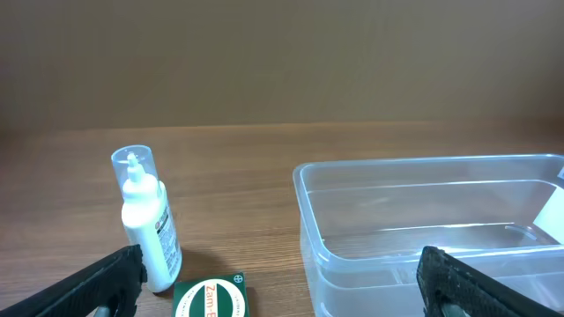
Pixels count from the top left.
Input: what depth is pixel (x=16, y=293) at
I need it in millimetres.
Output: ~266 millimetres
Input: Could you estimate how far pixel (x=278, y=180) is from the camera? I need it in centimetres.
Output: ~43.9 centimetres
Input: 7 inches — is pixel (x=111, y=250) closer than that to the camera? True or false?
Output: false
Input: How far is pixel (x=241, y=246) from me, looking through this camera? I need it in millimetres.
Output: ~323 millimetres
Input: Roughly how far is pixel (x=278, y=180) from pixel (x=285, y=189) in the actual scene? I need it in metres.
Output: ~0.025 metres
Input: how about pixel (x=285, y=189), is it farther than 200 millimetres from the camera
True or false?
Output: true
